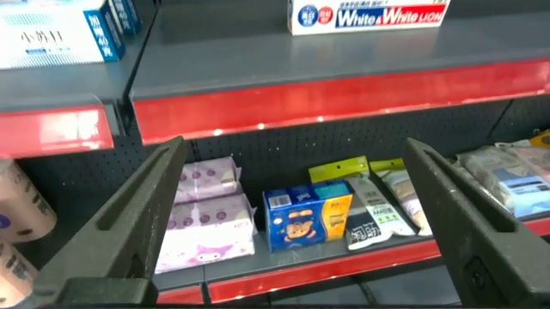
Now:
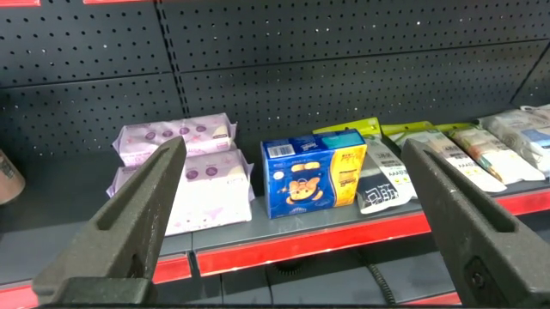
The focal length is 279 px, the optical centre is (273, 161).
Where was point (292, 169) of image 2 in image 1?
[289, 216]
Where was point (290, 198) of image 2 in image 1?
[287, 237]
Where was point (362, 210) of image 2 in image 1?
[349, 246]
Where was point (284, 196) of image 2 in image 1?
[282, 236]
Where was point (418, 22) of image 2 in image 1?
hidden
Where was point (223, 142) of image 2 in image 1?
[230, 185]
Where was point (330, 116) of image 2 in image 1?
[324, 153]
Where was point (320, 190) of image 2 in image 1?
[314, 230]
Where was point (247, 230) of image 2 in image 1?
[252, 263]
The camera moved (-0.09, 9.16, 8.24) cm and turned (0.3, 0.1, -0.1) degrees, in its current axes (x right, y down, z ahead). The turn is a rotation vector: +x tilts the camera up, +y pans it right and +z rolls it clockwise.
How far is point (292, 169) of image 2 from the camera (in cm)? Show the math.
In image 1: (289, 216)
Lens distortion: small
With the camera's turn undone = (289, 216) rotated by (-0.3, -0.1, 0.1) degrees = (288, 218)
Disparity in y = 218 - 169 = 49 px
Pixels from centre = 218 - 161 = 57 px
Depth = (focal length × move down - pixels from centre × move ahead) / disparity = (279 × 9.16 - 57 × 8.24) / 49 = (2555.64 - 469.68) / 49 = 2085.96 / 49 = 42.6 cm
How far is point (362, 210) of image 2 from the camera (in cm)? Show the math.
In image 1: (349, 246)
Lens distortion: small
With the camera's turn undone = (349, 246) rotated by (-0.3, -0.1, 0.1) degrees = (348, 248)
Disparity in y = 248 - 210 = 38 px
Pixels from centre = 248 - 161 = 87 px
Depth = (focal length × move down - pixels from centre × move ahead) / disparity = (279 × 9.16 - 87 × 8.24) / 38 = (2555.64 - 716.88) / 38 = 1838.76 / 38 = 48.4 cm
